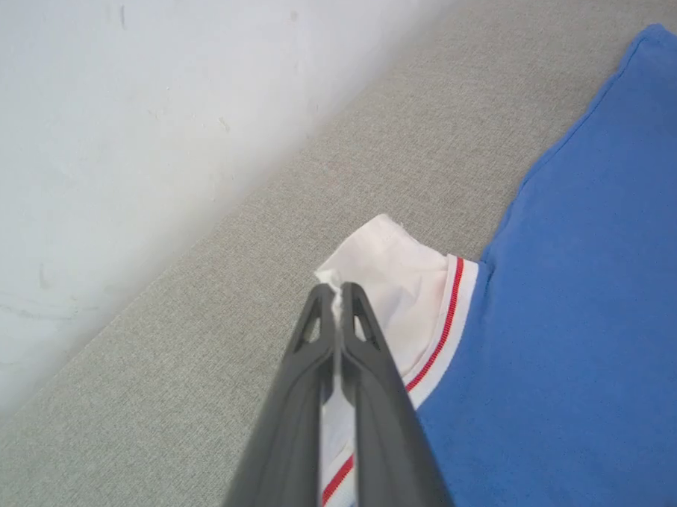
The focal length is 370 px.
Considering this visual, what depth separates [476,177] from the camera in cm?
26.8

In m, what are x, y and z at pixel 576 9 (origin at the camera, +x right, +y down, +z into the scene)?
(0.239, -0.246, 0.343)

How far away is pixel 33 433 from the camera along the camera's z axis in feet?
0.855

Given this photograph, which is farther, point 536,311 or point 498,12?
point 498,12

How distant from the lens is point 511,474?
0.177 metres

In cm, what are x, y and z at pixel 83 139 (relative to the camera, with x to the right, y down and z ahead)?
(-20.6, -9.2, 29.3)

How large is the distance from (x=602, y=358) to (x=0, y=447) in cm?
40.2

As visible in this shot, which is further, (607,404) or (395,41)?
(395,41)

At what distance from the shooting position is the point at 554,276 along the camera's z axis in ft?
0.715

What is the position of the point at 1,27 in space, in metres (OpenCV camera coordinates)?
(-0.210, -0.141, 0.216)

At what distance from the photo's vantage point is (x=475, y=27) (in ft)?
1.210

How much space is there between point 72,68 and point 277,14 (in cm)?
18.2

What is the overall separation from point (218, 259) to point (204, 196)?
0.397 ft

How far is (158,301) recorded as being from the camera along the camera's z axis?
0.957 feet

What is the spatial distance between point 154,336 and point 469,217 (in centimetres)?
24.3

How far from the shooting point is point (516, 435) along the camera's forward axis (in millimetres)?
184

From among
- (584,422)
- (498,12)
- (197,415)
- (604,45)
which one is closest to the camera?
(584,422)

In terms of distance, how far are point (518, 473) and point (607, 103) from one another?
27.5 centimetres

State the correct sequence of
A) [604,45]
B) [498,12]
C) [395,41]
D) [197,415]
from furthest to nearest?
[395,41] > [498,12] > [604,45] > [197,415]

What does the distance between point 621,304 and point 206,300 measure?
272 millimetres

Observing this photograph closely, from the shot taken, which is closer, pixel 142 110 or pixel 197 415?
pixel 197 415

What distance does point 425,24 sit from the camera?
1.560 feet

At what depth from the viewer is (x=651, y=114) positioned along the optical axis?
257mm
